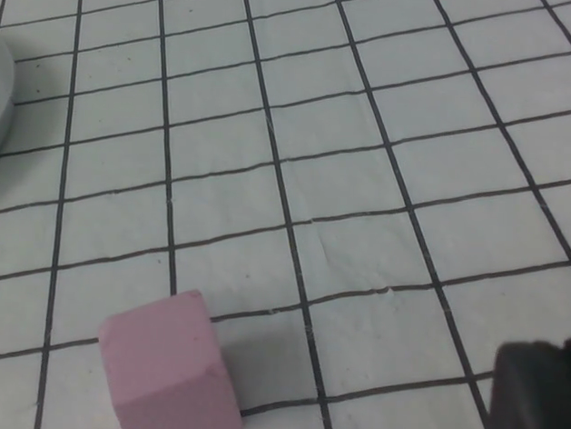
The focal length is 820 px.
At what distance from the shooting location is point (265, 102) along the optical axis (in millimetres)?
381

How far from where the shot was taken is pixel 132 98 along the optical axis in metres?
0.40

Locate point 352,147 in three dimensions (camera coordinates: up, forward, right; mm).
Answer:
(28, 350, 28)

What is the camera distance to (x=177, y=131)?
0.37m

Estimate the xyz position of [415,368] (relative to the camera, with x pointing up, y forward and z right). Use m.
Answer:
(-0.049, 0.269, 0.041)

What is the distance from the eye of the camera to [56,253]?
0.33m

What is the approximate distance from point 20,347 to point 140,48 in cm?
19.1

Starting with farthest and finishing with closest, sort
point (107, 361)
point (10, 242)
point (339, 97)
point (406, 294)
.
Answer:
point (339, 97), point (10, 242), point (406, 294), point (107, 361)

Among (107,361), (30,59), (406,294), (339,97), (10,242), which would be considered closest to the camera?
(107,361)

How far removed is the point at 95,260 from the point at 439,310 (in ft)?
0.43

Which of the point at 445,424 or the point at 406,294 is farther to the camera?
the point at 406,294

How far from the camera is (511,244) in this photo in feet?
0.99

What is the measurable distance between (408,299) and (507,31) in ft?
0.55

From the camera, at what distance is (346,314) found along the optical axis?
0.29 metres

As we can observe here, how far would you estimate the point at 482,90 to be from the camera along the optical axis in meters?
0.37

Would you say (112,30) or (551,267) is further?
(112,30)

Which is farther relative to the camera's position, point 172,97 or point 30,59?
point 30,59

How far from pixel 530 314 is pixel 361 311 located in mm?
55

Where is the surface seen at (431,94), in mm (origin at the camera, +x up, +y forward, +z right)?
(53, 368, 64)

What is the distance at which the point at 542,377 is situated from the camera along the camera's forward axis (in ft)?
0.33

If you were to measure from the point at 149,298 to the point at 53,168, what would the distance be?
9.7 centimetres

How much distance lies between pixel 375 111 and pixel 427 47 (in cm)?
5.0

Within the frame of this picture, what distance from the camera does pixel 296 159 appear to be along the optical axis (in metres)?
0.35
